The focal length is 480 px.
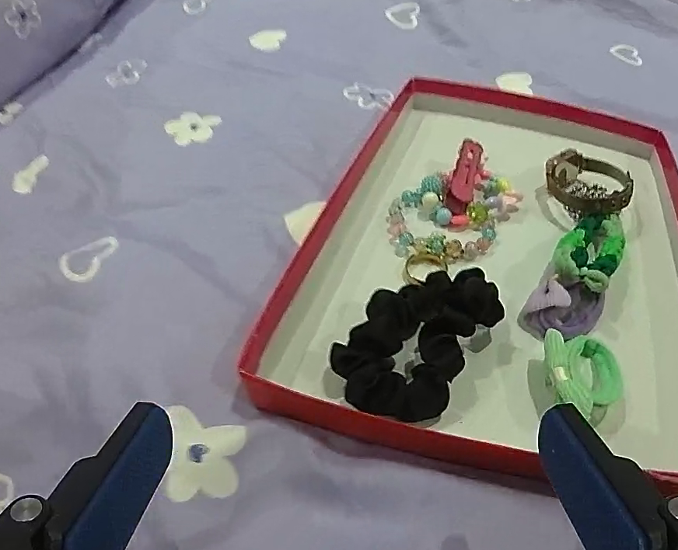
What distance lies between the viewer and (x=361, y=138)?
33.3 centimetres

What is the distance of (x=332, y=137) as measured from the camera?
1.097 ft

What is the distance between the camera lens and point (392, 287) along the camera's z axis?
24.4cm

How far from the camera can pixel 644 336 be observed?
0.210m

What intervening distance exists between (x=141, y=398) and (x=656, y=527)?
0.196m

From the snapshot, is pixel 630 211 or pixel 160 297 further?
pixel 630 211

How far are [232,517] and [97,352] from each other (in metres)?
0.107

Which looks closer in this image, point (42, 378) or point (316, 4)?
point (42, 378)

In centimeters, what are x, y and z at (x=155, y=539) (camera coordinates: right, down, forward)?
(-7.2, 10.3, 15.8)

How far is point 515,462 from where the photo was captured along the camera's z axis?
0.156m

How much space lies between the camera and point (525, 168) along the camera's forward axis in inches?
12.33

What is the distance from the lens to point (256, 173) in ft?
1.018

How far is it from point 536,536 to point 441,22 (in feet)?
1.496

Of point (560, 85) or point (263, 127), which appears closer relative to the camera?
point (263, 127)

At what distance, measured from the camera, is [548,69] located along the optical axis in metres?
0.400

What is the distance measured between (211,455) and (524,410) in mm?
132

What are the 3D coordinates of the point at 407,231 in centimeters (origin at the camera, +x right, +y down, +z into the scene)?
(3.9, -2.5, 27.0)

